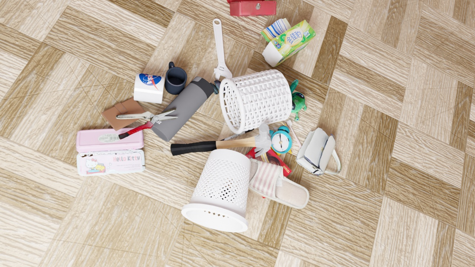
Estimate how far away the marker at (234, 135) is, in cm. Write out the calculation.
Edge pixels: (223, 140), (253, 128)
Actual size across the view: about 11.6 cm
Size in the image = sqrt((253 - 223)^2 + (140 - 128)^2) = 32 px
Focal length: about 340 px
Depth = focal length * actual size / size in the image = 340 * 11.6 / 32 = 123.2 cm
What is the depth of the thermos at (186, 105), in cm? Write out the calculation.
Edge pixels: (206, 81), (157, 135)
Actual size across the view: about 24.8 cm
Size in the image = sqrt((206 - 157)^2 + (135 - 81)^2) = 73 px
Depth = focal length * actual size / size in the image = 340 * 24.8 / 73 = 115.5 cm
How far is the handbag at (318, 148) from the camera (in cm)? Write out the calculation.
Edge pixels: (318, 127), (318, 175)
Actual size across the view: about 17.5 cm
Size in the image = 175 - 127 = 48 px
Depth = focal length * actual size / size in the image = 340 * 17.5 / 48 = 124.0 cm
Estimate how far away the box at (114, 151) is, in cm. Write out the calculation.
Edge pixels: (76, 156), (144, 156)
Actual size across the view: about 21.3 cm
Size in the image = 144 - 76 = 68 px
Depth = focal length * actual size / size in the image = 340 * 21.3 / 68 = 106.5 cm
